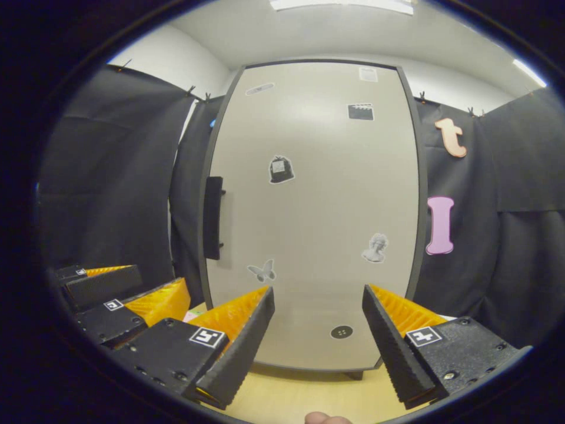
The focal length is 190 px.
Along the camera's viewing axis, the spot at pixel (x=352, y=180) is two hundred seventy-eight millimetres out.
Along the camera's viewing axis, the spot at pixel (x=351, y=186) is two hundred seventy-nine millimetres out.
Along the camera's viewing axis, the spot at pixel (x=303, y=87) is three hundred nine millimetres out.
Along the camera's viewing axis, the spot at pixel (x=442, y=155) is six hundred fifty millimetres out.
